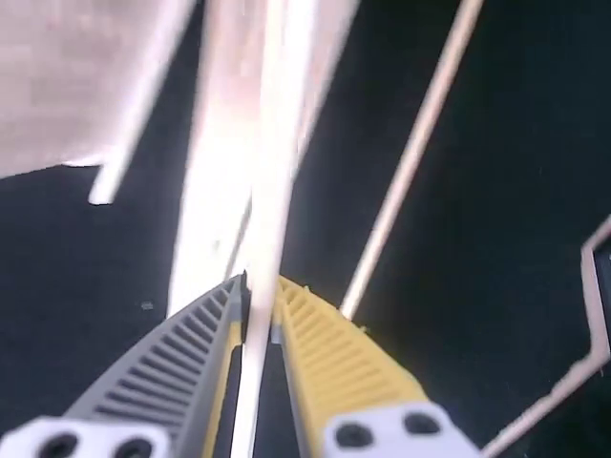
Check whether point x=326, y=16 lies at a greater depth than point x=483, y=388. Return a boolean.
false

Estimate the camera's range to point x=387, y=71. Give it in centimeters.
19.6

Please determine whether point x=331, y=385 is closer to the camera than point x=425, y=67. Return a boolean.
true

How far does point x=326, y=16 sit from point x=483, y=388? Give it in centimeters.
19.8

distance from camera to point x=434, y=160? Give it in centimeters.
20.4

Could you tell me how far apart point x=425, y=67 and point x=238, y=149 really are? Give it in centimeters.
9.3

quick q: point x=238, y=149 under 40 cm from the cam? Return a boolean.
true

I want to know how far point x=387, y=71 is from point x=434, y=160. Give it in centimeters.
4.7

